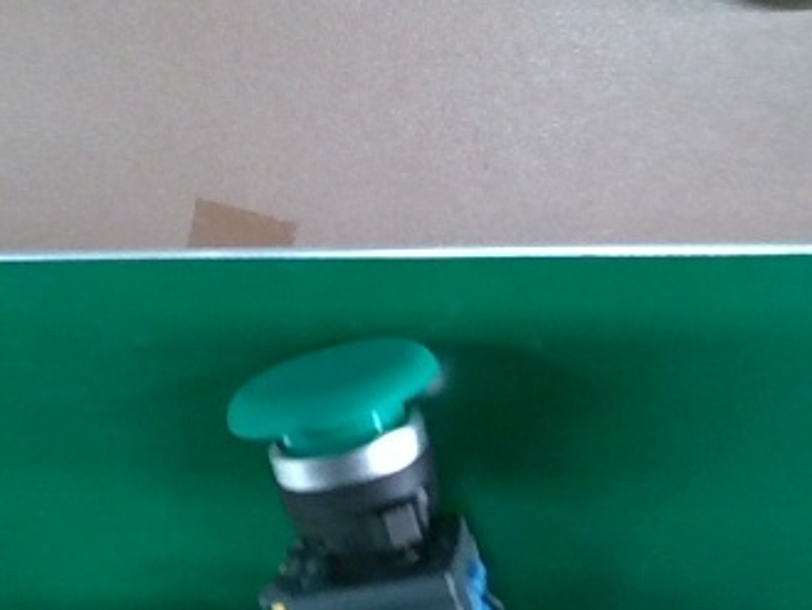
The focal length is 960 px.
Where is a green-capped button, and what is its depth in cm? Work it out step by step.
Pixel: (324, 401)
Edge pixels: (228, 424), (437, 376)
Size in pixels = √((437 − 228)² + (424 − 376)²) = 214 px
Real size ≈ 4.0 cm
Distance = focal length × real size ÷ size in pixels = 960 × 4.0 ÷ 214 = 17.9 cm
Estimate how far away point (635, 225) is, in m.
0.252
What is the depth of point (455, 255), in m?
0.187
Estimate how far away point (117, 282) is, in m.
0.195
